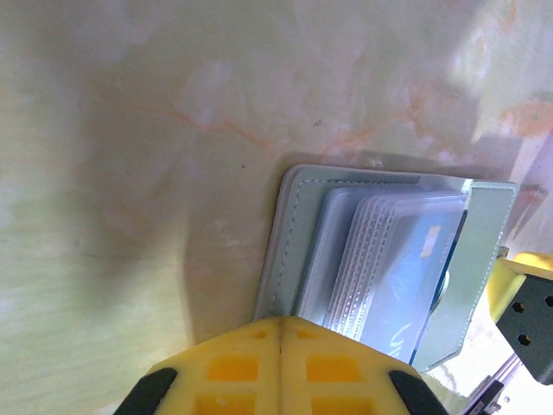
Which of these is closer to the viewer: the spot at 278,178 or the thin blue credit cards near 415,259?
A: the thin blue credit cards near 415,259
B: the spot at 278,178

B

If I'm looking through this camera, how far away is the spot at 111,338?
A: 4.9 inches
B: 1.3 inches
C: 2.6 inches

C

what is distance between the spot at 391,143 and the thin blue credit cards near 415,259
A: 1.5 inches
B: 3.1 inches

A

which one is more distant the spot at 391,143 or the spot at 36,300
A: the spot at 36,300
B: the spot at 391,143

B

Given the spot at 330,296 and the spot at 479,97, return the one closer to the camera.
A: the spot at 330,296
B: the spot at 479,97

A

I'd like the distance from the camera to the spot at 404,328.
A: 8.5 inches
B: 2.6 inches
C: 4.7 inches

C

Measure the straight-line distance from the spot at 278,178 to the spot at 36,300.
A: 5.0 inches
B: 3.2 inches
C: 1.3 inches
D: 2.0 inches

D

Taking depth into account, what's the distance between the spot at 330,296 and the spot at 111,338?
A: 6.3 inches
B: 2.3 inches
C: 10.3 inches
D: 3.8 inches

B

